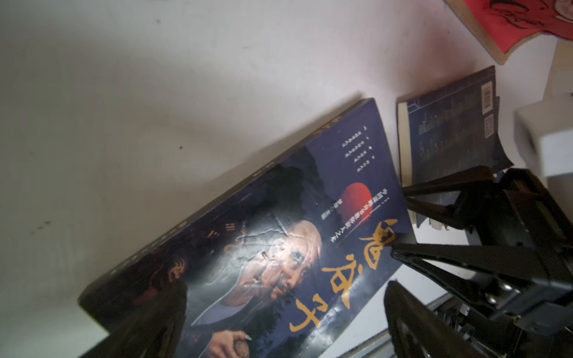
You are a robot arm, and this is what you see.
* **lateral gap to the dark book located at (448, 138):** Right by 17.9 cm
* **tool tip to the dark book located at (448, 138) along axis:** 15.2 cm
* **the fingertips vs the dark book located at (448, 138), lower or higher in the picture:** Lower
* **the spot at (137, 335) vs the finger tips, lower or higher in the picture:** Lower
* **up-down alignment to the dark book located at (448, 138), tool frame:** Up by 2.5 cm
